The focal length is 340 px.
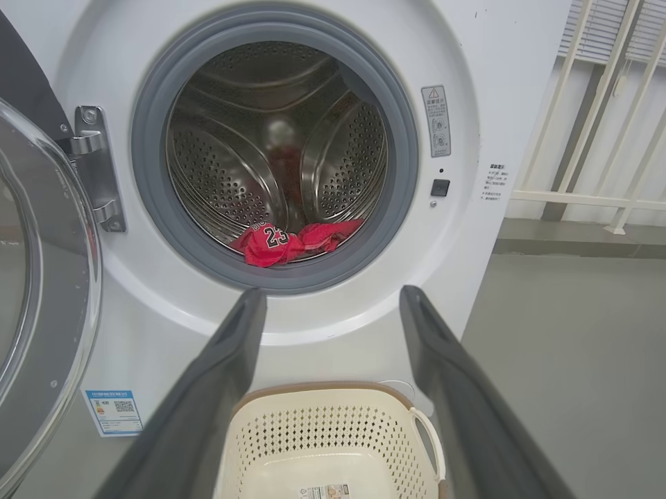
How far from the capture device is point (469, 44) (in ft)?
1.22

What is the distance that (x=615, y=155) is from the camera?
149.5 centimetres

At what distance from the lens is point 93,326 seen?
265 millimetres

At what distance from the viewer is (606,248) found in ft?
5.00

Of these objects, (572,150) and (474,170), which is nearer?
(474,170)

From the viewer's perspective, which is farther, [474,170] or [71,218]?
[474,170]

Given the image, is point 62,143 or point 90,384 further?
point 90,384

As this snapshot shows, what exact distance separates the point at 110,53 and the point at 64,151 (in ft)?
0.37

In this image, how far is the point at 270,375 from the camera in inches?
21.36

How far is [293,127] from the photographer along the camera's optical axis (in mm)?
746

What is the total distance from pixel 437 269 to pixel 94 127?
0.46 meters

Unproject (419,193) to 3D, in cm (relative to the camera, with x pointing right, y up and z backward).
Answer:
(11.7, 7.6, -46.0)

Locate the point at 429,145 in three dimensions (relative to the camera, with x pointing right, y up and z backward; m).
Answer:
(0.122, 0.132, -0.433)

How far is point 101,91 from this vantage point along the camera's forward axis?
1.174 ft

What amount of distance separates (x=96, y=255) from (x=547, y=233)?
177.7cm

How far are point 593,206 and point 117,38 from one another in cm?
191.4

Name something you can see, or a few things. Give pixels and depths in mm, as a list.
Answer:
- machine (331, 356): 541 mm

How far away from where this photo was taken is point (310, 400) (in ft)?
1.84
